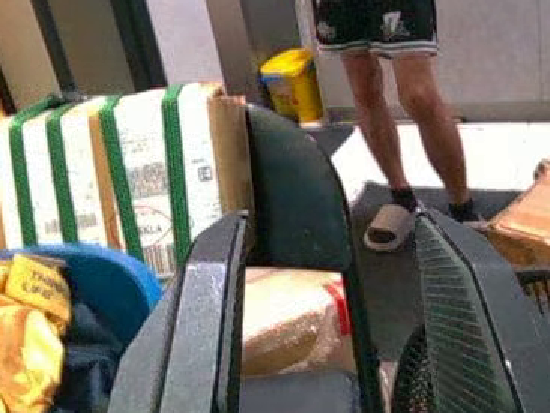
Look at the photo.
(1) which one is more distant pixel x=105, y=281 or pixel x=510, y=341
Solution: pixel x=105, y=281
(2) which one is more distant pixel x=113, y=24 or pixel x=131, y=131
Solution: pixel x=113, y=24
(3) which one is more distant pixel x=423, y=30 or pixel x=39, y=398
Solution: pixel x=423, y=30
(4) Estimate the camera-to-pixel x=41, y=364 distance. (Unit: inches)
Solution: 16.9in
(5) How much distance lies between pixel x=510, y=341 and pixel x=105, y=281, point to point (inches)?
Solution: 17.3in
